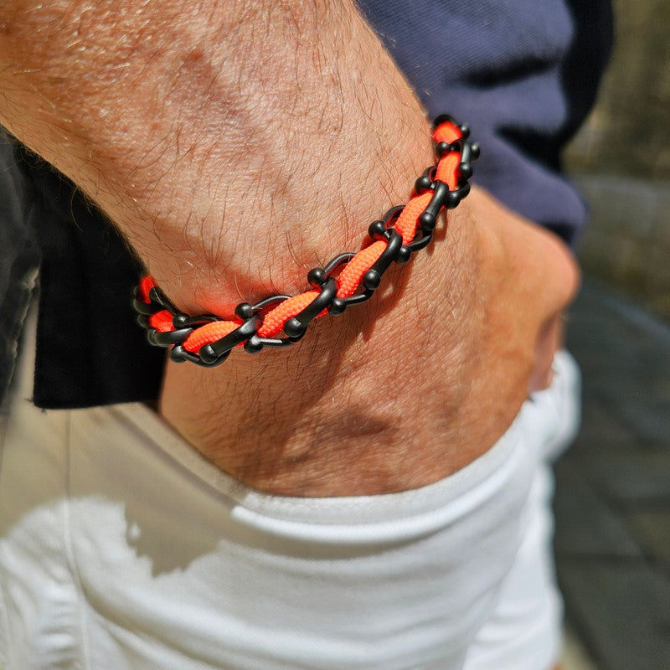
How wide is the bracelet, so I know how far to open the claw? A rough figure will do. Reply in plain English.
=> 1 centimetre or so.
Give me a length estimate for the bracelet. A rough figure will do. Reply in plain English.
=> around 7 centimetres
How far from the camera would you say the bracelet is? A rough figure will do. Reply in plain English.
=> That's 17 centimetres.
